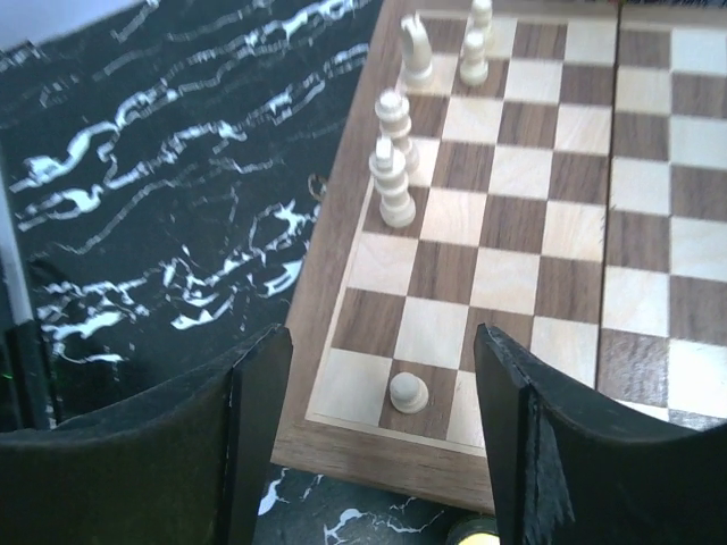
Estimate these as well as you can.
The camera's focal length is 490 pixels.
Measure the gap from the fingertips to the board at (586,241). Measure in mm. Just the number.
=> 132
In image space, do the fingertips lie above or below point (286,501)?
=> above
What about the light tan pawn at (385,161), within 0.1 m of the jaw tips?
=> yes
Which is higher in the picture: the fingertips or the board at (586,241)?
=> the board at (586,241)
